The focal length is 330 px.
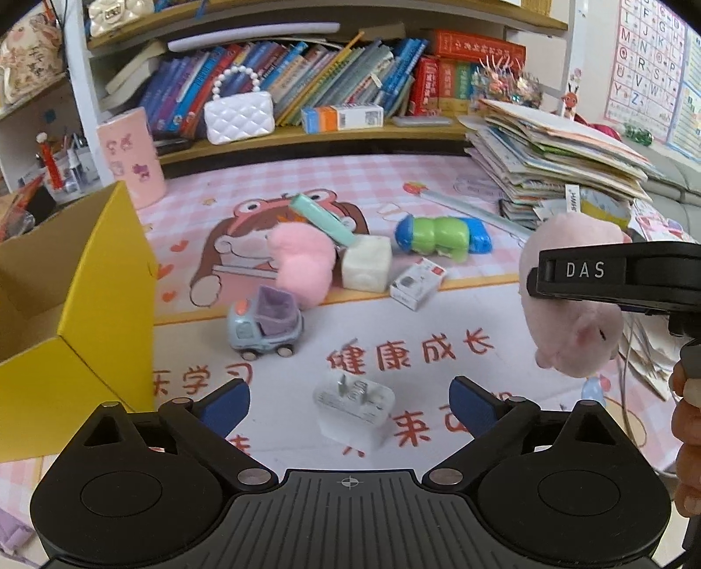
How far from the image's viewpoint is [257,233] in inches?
15.26

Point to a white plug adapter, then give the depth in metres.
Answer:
(354, 412), 0.176 metres

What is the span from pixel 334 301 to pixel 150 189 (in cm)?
40.2

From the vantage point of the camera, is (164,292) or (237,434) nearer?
(237,434)

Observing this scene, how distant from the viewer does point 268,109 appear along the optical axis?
0.513 meters

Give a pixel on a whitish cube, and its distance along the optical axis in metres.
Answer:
[366,261], 0.301 metres

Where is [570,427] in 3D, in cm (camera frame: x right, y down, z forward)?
(6.0, 3.4, 7.0)

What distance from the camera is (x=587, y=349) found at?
0.158 metres

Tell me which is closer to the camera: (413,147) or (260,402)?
(260,402)

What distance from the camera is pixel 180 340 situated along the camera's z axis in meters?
0.273

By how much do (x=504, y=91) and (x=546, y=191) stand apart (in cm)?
27.3

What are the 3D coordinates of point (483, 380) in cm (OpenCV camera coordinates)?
(10.6, 6.3, 24.4)

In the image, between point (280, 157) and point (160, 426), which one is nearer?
point (160, 426)

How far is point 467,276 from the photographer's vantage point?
33.0 centimetres

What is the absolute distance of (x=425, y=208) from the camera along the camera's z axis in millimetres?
426

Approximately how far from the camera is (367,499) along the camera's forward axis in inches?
2.12

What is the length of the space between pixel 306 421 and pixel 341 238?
0.167 metres

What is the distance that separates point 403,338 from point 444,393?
6.1 cm

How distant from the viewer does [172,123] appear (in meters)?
0.532
